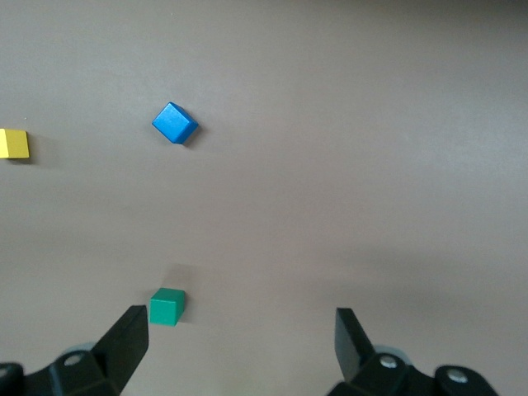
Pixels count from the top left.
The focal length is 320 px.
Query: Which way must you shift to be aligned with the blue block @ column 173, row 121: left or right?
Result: Left
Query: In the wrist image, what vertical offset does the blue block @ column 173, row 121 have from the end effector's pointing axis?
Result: 145 mm up
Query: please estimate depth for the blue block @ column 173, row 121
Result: 528 mm
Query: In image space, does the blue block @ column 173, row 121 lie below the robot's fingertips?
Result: No
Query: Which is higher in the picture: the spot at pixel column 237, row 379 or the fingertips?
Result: The fingertips
